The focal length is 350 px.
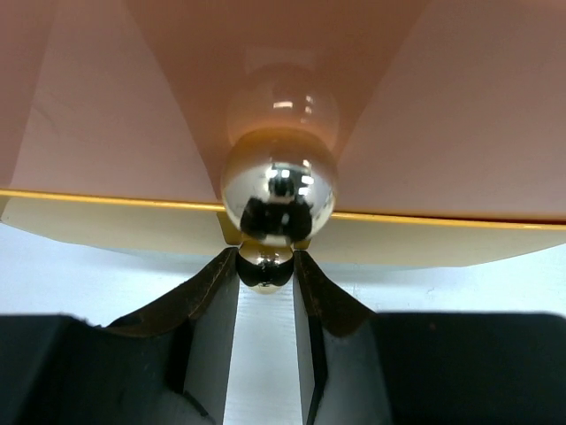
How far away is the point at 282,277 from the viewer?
0.138 metres

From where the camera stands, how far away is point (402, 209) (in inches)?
4.77

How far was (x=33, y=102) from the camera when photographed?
0.259 ft

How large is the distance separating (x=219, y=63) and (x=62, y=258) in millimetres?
264

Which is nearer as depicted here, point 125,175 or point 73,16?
point 73,16

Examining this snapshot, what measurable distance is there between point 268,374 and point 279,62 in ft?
0.767

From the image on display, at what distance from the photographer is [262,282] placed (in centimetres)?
13.8

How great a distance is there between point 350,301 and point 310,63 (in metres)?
0.058

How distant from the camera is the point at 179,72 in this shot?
0.067 metres

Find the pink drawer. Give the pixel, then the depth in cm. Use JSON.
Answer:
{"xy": [460, 106], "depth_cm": 7.3}

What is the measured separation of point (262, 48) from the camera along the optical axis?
0.061 meters

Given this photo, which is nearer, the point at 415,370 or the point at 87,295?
the point at 415,370

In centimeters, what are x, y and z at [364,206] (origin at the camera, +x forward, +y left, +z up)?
(12.1, -3.0, 0.4)

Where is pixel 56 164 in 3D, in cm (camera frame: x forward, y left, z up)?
(10.5, 6.8, 1.6)

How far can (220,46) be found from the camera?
0.201ft

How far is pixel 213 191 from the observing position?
115 millimetres

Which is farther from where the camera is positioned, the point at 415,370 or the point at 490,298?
the point at 490,298

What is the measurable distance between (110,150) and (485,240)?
14.5 cm
